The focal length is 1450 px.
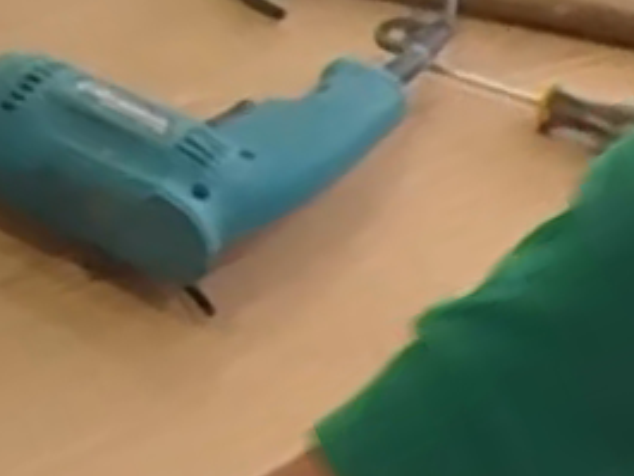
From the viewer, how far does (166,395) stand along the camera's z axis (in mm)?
611

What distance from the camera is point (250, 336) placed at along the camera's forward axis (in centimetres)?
64.9

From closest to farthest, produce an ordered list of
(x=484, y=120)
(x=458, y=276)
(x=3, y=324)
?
(x=3, y=324)
(x=458, y=276)
(x=484, y=120)

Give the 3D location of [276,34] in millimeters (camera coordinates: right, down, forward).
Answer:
(-23, -116, 827)

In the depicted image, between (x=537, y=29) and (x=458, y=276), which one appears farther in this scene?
(x=537, y=29)

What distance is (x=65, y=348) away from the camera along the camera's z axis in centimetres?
62.9

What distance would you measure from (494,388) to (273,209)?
347 mm

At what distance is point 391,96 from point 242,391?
0.183 m

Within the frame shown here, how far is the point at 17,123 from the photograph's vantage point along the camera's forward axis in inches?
25.46

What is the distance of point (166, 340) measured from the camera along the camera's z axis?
643mm

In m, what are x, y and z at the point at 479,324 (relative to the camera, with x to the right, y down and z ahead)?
(0.037, 0.019, 0.326)

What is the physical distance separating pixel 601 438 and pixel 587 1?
23.20 inches

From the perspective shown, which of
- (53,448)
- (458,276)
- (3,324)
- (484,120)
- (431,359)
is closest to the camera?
(431,359)

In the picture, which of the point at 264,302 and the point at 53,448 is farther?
the point at 264,302

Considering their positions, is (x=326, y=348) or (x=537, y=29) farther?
(x=537, y=29)

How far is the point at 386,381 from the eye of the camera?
331mm

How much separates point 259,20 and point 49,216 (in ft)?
0.749

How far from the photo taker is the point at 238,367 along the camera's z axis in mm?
632

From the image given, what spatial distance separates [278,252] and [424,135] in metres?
0.116

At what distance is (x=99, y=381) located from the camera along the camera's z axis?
61.3cm

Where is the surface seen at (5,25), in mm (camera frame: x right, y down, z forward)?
(-170, -116, 793)

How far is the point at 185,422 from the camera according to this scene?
1.965ft

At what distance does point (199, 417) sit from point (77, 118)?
14.4 cm
